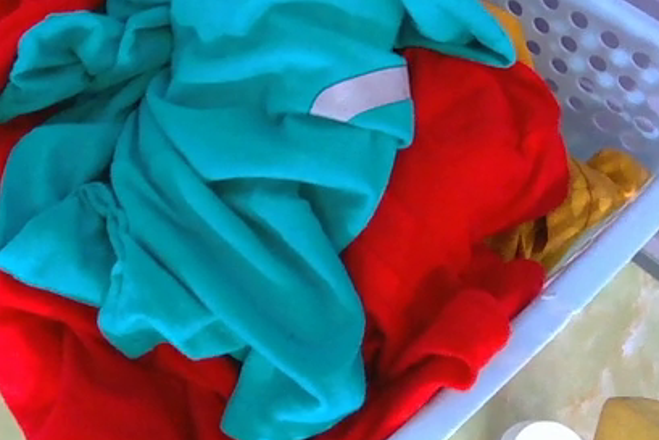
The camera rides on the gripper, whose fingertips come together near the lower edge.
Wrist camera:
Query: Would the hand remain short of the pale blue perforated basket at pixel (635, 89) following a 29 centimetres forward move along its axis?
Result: No.
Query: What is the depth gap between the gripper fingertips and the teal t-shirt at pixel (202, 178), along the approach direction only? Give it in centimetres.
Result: ~13.0 centimetres.
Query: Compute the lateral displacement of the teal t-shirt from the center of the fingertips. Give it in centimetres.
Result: 2.5 centimetres to the left.
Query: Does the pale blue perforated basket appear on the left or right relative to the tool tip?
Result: Right.
